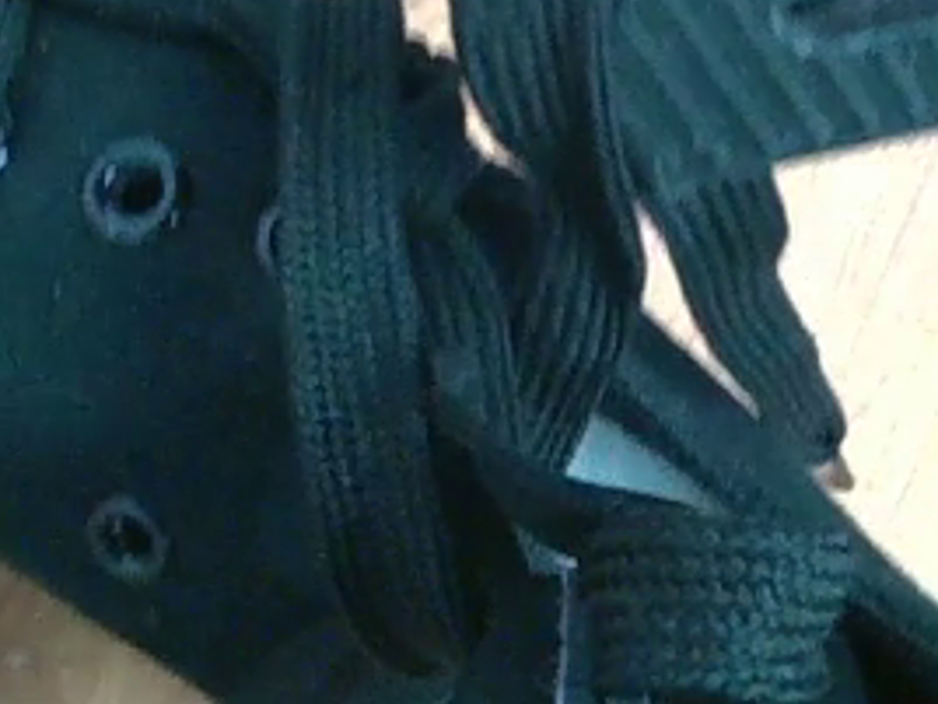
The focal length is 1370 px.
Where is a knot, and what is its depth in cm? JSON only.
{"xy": [705, 604], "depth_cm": 7.8}
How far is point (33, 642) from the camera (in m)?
0.15
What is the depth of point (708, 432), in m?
0.14
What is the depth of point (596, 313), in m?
0.11
